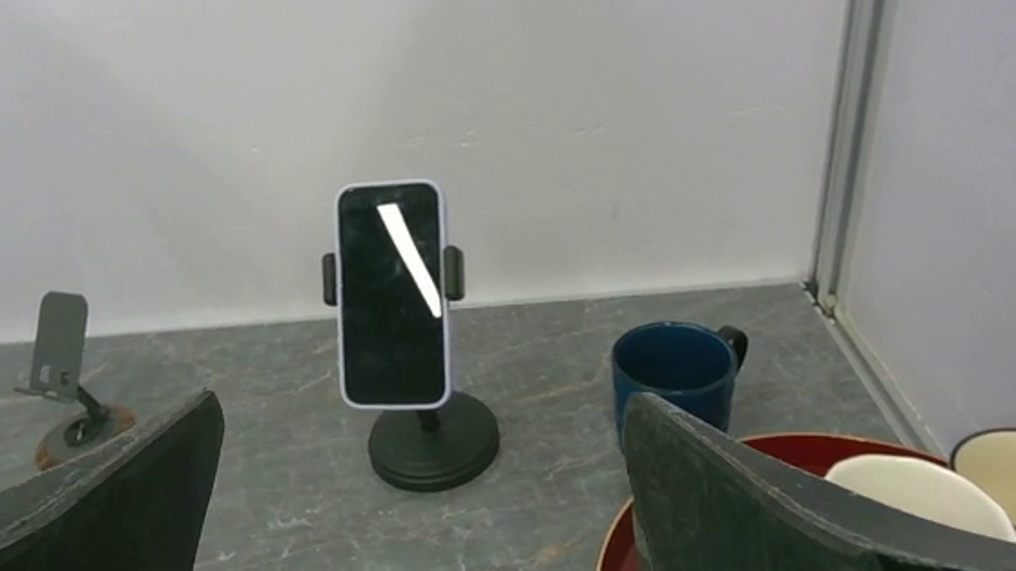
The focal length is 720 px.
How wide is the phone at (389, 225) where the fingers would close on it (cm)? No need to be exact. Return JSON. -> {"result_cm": 7}
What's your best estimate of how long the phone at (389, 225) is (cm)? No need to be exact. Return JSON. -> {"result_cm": 15}
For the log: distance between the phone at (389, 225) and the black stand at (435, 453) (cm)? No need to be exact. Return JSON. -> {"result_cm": 21}
